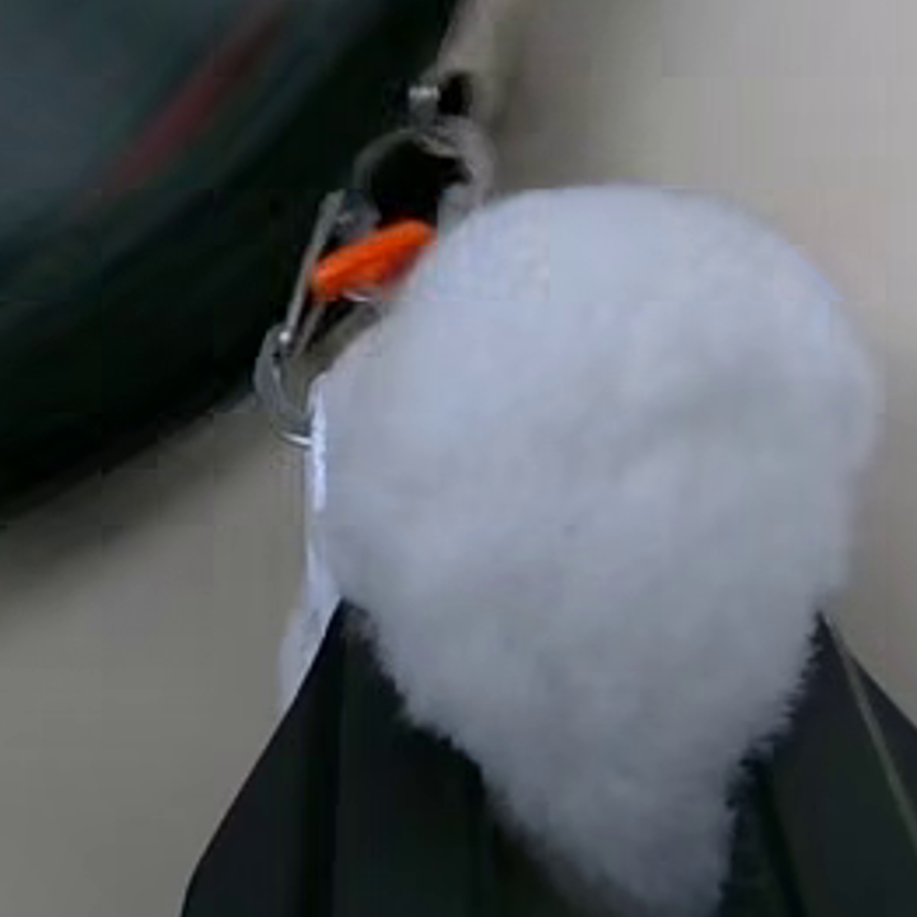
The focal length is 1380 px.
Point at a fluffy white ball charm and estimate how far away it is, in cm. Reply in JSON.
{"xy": [596, 442], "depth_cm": 6.6}
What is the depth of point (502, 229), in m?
0.07
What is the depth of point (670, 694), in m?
0.07
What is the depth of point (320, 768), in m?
0.07
